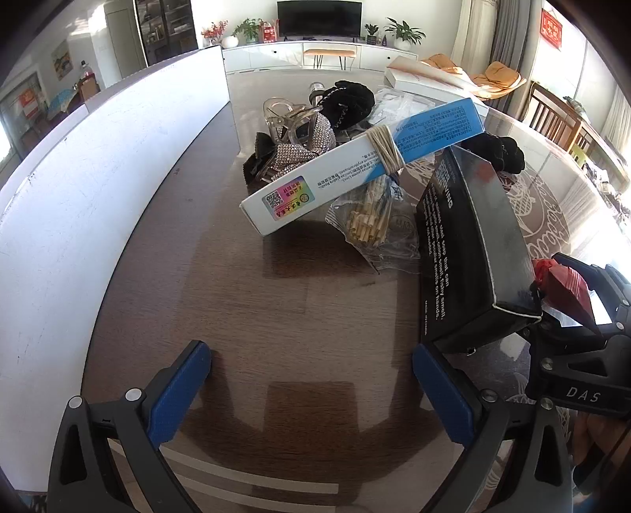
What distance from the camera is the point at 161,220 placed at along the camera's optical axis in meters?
0.164

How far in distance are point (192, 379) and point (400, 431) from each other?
9.9 cm

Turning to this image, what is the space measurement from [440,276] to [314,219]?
88mm

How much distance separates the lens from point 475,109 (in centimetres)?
8.7

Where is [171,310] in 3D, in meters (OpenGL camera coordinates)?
(-0.081, -0.022, -0.127)

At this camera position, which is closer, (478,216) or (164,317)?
(478,216)

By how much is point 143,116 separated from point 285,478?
0.869ft

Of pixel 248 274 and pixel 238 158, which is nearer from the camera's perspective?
pixel 248 274

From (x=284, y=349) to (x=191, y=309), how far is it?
0.059 m

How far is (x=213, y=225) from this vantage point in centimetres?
15.8

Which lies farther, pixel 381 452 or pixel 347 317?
pixel 347 317

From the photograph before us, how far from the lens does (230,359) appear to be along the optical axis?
11.4 centimetres

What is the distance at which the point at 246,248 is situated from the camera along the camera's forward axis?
0.148m

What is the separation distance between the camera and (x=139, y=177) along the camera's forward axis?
154 mm

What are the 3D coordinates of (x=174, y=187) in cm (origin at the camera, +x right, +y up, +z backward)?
(-12.0, 7.7, -18.4)

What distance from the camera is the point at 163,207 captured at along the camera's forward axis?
0.562ft

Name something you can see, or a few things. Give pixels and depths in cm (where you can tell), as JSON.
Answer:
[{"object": "tall white panel", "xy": [98, 177]}, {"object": "blue-and-white box", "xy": [366, 157], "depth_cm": 10.4}, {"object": "black box", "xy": [469, 245], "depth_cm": 8.3}]

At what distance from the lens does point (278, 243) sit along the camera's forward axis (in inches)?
5.86
